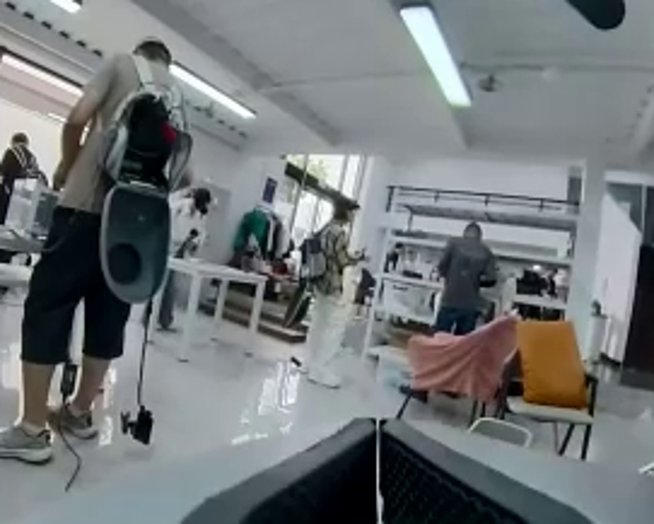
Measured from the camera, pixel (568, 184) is 420 cm away.
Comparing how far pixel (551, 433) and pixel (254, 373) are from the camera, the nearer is pixel (551, 433).
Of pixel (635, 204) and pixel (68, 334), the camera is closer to pixel (68, 334).
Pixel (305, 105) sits 444 cm from the camera.
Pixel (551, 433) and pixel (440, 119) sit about 346 cm from each other.
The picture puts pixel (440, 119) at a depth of 397 cm.
